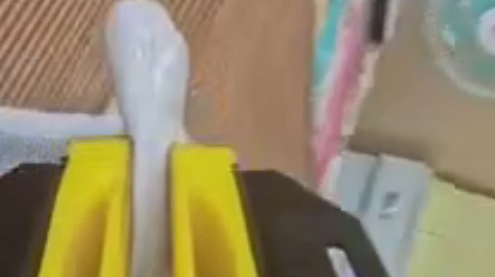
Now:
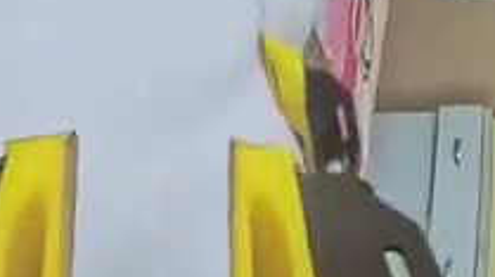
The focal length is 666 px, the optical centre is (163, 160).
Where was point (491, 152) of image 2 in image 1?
[421, 214]
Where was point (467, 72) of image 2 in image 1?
[423, 128]
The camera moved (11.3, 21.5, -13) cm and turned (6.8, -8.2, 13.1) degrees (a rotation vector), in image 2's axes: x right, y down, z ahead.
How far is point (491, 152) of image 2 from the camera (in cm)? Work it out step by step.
In image 1: (421, 214)
Lens distortion: too large to triangulate
Depth: about 232.6 cm
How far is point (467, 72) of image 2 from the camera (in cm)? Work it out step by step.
In image 1: (423, 128)
Lens distortion: too large to triangulate
Depth: about 227.4 cm
